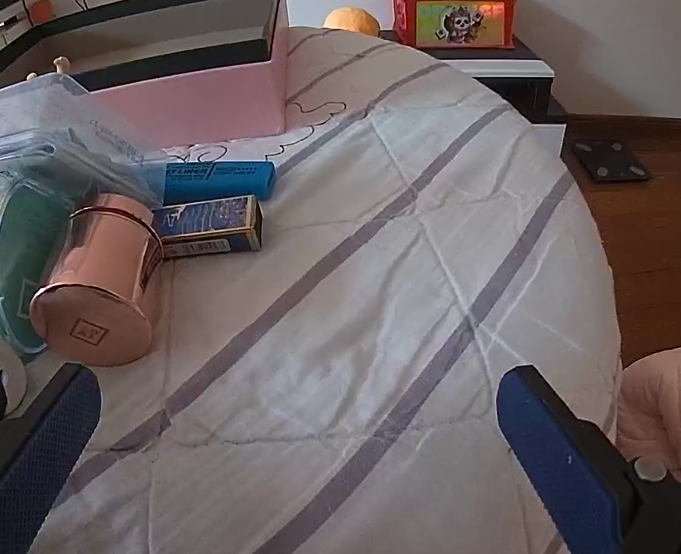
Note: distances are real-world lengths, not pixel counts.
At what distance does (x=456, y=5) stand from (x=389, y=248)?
3.850 feet

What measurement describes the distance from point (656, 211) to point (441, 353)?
4.969ft

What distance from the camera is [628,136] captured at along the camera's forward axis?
62.48 inches

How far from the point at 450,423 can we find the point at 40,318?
0.139 meters

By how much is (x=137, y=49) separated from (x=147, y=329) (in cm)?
38.6

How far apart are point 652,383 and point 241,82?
0.383 m

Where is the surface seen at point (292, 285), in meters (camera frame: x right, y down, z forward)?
(-0.018, 0.003, 0.181)

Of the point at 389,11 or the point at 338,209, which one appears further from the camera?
the point at 389,11

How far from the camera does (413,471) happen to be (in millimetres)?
127

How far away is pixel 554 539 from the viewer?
0.353 ft

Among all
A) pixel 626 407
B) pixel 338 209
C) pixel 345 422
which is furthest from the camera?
pixel 626 407

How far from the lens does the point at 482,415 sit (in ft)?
0.451

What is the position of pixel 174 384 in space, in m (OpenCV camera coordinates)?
(-0.055, 0.037, 0.151)

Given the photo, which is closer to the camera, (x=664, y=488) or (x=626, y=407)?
(x=664, y=488)

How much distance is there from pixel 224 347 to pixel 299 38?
12.81 inches

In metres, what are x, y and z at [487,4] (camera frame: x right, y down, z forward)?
(0.413, -0.717, 1.084)

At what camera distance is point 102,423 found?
14.0 cm

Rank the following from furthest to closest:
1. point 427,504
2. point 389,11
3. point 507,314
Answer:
point 389,11 > point 507,314 > point 427,504

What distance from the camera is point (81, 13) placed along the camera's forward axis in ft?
1.267

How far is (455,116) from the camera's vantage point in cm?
26.4

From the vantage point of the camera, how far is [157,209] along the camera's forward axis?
201 mm

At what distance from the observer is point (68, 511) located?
0.116 metres

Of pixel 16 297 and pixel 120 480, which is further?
pixel 16 297
